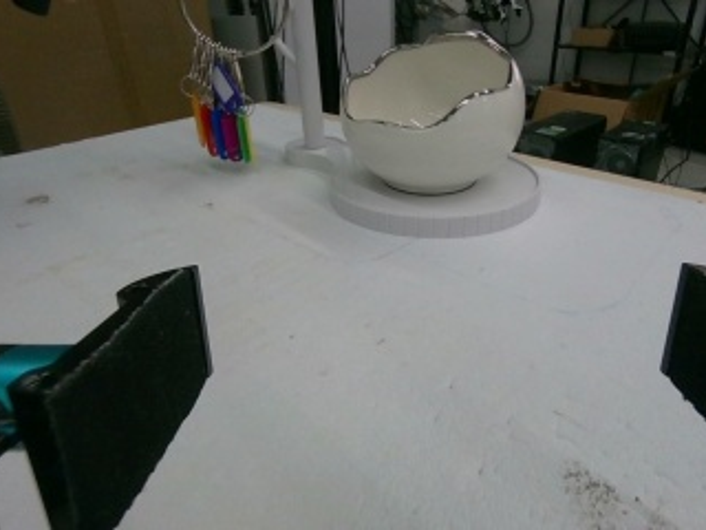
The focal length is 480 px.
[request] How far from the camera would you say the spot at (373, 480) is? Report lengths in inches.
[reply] Somewhere near 6.4 inches.
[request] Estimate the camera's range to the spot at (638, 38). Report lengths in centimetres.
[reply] The spot at (638, 38) sits about 258.0 centimetres away.
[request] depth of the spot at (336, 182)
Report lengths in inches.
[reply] Looks like 15.1 inches.
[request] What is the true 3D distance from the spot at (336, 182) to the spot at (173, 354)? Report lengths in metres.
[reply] My estimate is 0.314 metres.
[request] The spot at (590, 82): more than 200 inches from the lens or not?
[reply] no
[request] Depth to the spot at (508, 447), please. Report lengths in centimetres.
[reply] That's 17.0 centimetres.
